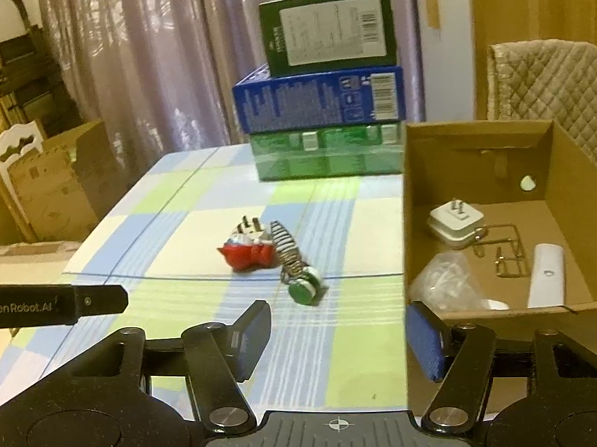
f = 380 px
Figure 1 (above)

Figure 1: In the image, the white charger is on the right.
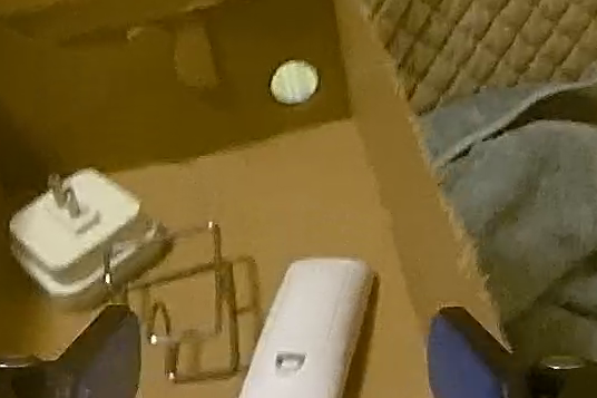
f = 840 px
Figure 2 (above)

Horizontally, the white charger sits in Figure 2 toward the left.
